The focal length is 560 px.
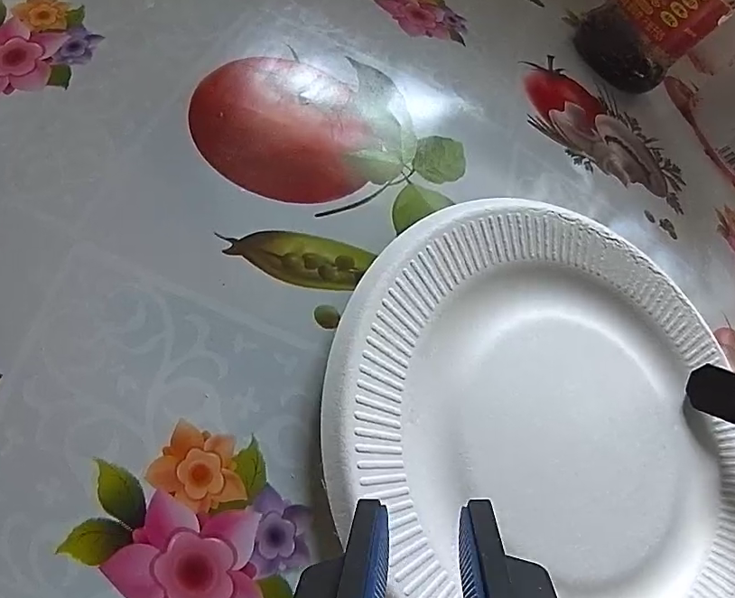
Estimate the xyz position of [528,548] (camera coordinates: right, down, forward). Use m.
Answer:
(0.047, 0.073, 0.147)

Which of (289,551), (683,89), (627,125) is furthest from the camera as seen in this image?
(683,89)

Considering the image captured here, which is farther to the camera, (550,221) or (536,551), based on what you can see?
(550,221)

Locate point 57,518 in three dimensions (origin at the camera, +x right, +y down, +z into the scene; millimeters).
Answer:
(-74, 48, 109)

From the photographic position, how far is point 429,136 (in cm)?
21.2

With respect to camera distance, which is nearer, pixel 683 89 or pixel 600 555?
pixel 600 555

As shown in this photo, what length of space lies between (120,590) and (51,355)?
0.060m

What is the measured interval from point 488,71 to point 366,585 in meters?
0.240

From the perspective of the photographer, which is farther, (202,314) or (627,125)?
(627,125)

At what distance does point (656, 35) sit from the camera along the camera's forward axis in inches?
10.93

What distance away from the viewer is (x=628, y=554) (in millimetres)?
158

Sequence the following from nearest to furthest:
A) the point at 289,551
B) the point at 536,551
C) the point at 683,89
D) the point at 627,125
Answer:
the point at 289,551
the point at 536,551
the point at 627,125
the point at 683,89

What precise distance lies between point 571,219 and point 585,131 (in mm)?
103

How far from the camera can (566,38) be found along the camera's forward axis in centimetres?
31.8

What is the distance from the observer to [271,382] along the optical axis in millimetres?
145

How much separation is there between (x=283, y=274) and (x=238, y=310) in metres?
0.018

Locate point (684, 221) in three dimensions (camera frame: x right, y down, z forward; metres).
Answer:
(0.177, -0.049, 0.276)

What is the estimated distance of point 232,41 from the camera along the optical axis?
0.639 feet

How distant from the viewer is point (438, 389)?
15.8 centimetres

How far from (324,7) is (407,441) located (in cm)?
19.1

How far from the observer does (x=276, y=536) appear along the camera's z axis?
0.418 feet

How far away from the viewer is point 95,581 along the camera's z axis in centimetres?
10.6

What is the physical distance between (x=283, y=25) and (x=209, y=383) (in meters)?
0.153
